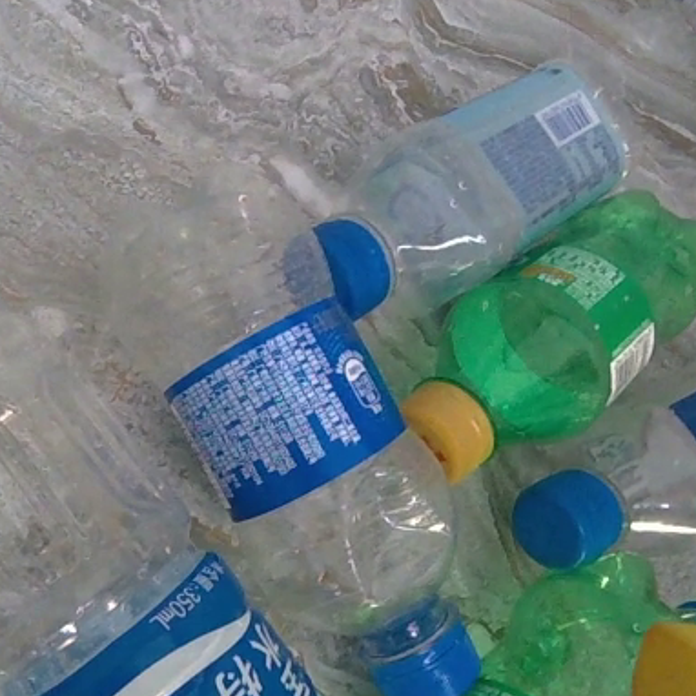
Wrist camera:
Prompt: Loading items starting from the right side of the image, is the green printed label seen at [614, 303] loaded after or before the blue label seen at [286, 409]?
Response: Before.

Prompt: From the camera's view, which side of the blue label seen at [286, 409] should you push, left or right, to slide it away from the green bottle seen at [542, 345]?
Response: Right.

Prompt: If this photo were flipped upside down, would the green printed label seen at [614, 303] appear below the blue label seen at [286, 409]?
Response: Yes.

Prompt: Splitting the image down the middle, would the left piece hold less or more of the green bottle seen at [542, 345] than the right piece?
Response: Less.

